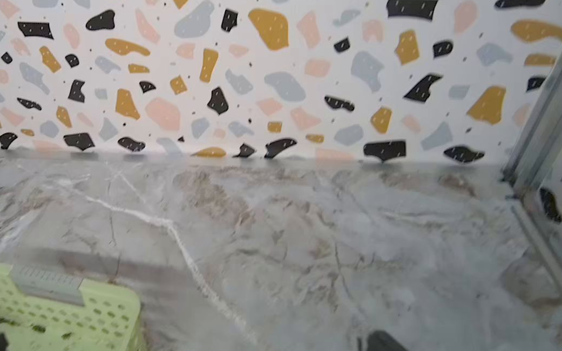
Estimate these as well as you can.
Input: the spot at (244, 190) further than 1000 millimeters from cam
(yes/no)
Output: no
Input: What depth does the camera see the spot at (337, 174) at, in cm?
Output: 55.6 centimeters
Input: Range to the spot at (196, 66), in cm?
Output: 50.0 centimeters
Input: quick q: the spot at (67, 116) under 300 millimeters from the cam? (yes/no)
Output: no
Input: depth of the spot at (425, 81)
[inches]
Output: 20.6 inches
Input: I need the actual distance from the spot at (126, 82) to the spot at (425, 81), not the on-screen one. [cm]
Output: 41.4 centimeters
